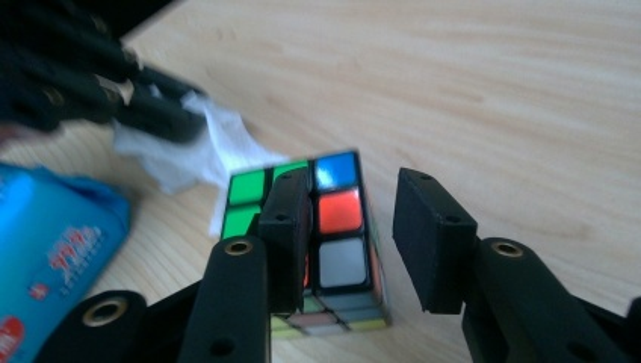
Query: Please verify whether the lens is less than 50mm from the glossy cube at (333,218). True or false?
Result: false
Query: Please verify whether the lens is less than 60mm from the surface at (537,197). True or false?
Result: false
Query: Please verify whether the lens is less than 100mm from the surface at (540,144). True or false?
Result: false
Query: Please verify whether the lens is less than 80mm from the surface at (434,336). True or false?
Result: false
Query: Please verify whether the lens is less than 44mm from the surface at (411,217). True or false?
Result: false
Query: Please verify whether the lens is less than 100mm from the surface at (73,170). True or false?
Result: false
